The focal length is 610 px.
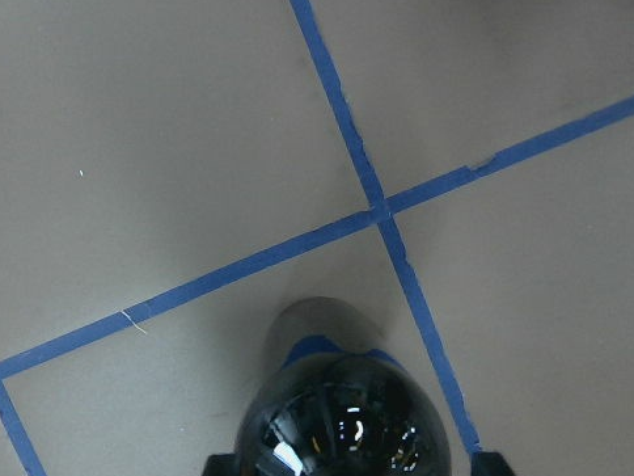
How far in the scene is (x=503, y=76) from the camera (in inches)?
13.45

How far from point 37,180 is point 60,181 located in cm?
1.3

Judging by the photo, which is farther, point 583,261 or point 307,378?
point 583,261

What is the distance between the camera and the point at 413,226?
0.343 metres

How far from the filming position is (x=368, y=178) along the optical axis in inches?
13.42

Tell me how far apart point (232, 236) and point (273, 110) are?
7.3 centimetres

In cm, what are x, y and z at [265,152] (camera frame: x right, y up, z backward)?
(-2.9, 4.7, -33.7)

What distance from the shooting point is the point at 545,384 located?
352mm

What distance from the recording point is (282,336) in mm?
332

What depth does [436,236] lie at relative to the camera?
34.4 centimetres

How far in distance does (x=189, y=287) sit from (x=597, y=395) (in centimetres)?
24.5

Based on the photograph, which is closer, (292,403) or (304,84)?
(292,403)

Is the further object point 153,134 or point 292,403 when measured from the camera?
point 153,134

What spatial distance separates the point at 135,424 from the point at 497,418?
209 millimetres

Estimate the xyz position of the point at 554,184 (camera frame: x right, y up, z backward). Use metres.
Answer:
(0.134, 0.030, -0.346)

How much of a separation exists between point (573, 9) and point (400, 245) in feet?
0.523

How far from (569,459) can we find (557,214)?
0.145 m

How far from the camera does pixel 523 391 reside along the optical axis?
0.352m

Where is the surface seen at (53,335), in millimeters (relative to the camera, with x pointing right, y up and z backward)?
(-149, -55, -337)

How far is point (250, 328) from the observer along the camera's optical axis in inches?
13.47

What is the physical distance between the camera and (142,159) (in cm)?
33.4
